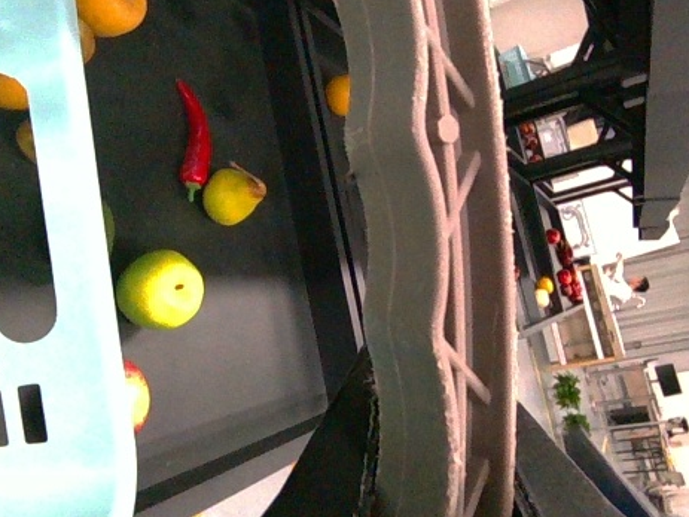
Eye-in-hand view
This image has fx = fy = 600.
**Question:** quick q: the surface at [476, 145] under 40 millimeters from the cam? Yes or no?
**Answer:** no

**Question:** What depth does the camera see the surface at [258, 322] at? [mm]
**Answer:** Looks like 793 millimeters.

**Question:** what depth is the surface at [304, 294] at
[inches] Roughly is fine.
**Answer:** 36 inches, roughly.

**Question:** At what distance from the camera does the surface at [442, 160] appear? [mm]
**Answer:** About 70 millimeters.

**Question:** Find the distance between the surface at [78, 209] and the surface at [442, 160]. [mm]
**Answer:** I get 199 millimeters.

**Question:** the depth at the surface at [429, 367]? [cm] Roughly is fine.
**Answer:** 7 centimeters or so.

